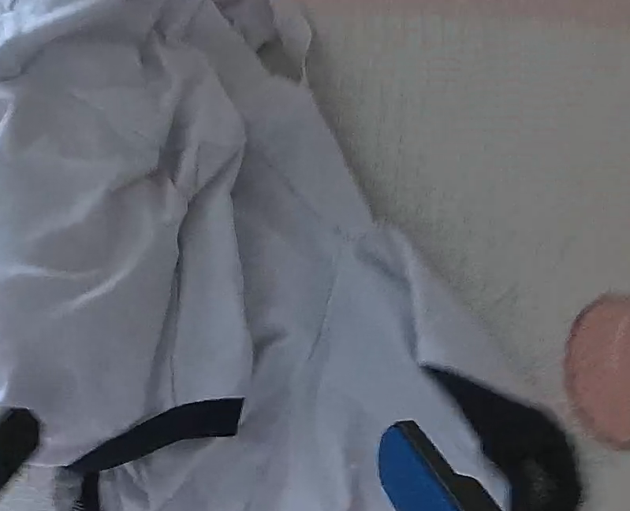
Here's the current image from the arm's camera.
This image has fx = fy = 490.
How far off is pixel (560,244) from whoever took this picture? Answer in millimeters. About 149 millimeters from the camera.
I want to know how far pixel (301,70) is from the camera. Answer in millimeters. It's about 203 millimeters away.
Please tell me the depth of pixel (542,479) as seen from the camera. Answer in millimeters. That's 121 millimeters.
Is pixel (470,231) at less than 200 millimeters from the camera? Yep
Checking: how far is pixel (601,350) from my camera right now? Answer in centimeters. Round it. Depth: 13 centimeters.
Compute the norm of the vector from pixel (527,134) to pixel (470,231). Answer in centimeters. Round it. Best guess: 4 centimeters.
